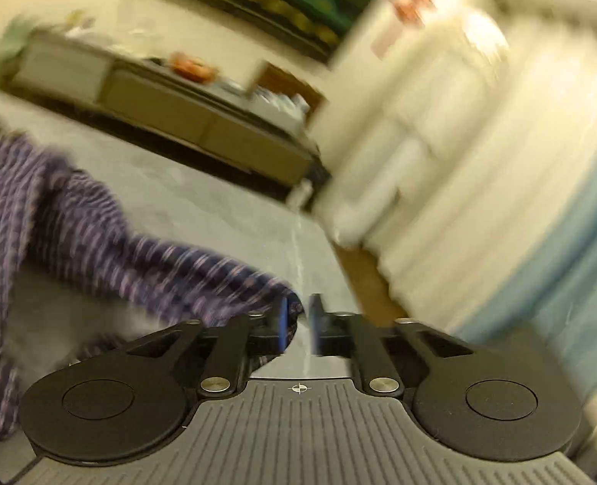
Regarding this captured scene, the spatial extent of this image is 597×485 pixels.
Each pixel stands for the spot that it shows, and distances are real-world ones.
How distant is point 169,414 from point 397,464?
0.151ft

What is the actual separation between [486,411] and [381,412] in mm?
25

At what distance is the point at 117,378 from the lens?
54 millimetres

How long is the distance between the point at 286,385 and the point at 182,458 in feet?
0.097

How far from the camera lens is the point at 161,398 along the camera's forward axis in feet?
0.166

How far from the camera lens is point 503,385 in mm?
50

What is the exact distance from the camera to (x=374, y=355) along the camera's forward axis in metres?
0.070

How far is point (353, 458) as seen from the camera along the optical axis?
1.57 inches

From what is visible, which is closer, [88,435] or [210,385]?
[88,435]

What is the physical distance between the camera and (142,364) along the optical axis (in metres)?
0.061

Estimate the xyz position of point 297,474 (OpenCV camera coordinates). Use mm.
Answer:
(0, 40, 37)

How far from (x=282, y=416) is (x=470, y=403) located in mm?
42

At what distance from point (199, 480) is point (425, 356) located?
0.200 feet

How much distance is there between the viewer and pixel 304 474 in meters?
0.037

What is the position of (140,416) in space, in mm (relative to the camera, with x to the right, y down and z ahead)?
(-34, 36, 45)

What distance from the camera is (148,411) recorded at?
4.7 cm

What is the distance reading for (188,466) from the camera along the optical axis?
0.037m

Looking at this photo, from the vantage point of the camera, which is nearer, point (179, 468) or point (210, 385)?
point (179, 468)

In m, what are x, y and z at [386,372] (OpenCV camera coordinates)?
(0.021, 0.031, 0.062)

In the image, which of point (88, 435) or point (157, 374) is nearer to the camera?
point (88, 435)
